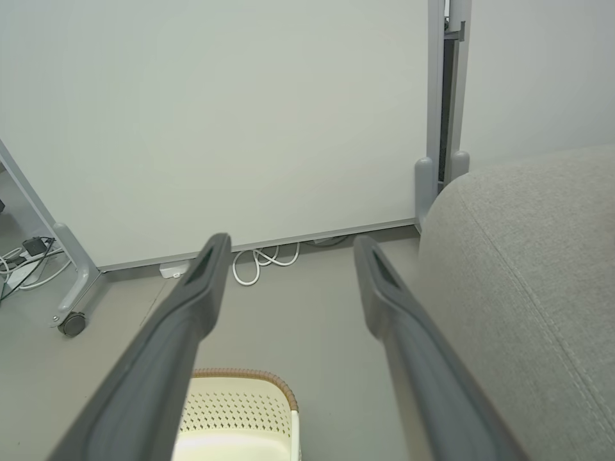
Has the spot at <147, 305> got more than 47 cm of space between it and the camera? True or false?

True

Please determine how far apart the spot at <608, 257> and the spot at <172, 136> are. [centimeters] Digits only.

73.5

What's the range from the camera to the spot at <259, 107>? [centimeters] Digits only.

65.4

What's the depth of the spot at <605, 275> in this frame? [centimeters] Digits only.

24.5

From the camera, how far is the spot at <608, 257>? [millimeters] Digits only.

255

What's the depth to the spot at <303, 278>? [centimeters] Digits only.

82.4

